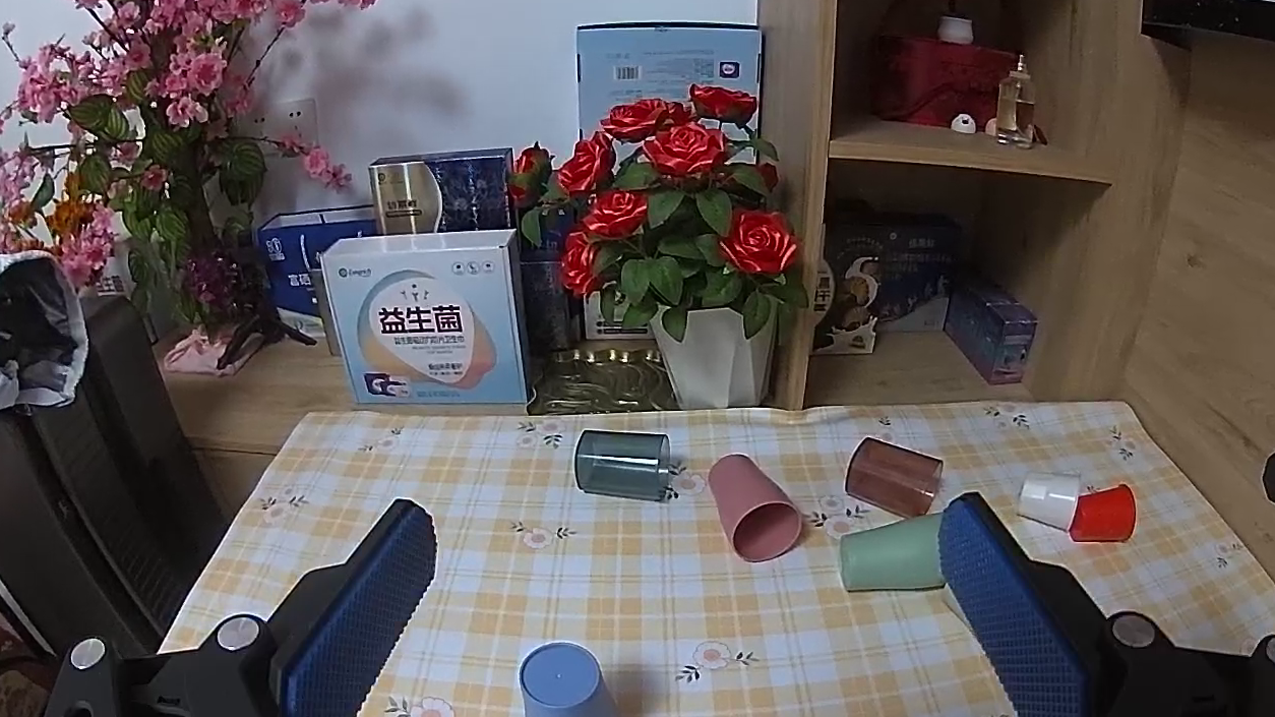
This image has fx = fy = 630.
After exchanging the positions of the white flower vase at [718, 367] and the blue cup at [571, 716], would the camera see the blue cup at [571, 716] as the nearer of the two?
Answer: no
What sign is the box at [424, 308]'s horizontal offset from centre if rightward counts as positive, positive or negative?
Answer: negative
